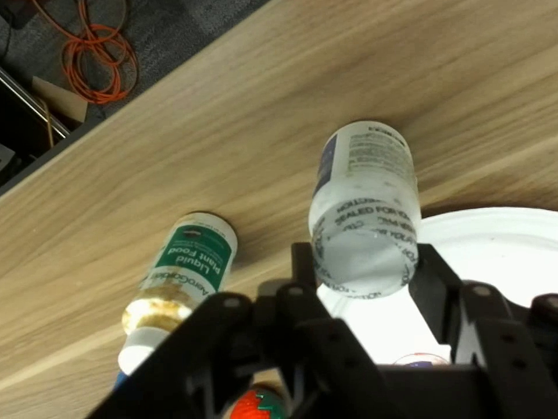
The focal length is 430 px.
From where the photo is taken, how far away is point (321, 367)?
0.286ft

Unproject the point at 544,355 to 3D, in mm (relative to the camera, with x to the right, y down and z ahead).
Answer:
(72, 40, 114)

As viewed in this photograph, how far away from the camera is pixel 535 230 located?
21.9cm

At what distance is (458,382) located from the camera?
0.299 feet

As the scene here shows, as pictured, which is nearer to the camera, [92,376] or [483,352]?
[483,352]

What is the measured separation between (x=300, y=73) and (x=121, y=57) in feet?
4.111

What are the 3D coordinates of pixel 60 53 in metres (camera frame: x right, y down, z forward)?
(-0.665, -0.473, 1.313)

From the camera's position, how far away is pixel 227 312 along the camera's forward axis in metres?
0.113

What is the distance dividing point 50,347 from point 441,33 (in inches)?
14.05

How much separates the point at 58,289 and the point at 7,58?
4.388 ft

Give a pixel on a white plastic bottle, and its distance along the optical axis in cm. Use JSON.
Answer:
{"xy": [368, 169], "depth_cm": 17.1}

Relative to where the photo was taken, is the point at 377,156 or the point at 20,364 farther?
the point at 20,364

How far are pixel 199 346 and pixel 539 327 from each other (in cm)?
9.1

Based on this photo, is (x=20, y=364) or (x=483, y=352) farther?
(x=20, y=364)

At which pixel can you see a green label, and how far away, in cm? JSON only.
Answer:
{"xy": [188, 262], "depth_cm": 21.8}

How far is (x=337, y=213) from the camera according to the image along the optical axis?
15.7cm

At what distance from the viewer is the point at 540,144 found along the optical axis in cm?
21.1

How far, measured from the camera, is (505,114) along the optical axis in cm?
20.5

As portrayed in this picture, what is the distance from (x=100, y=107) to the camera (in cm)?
138.7
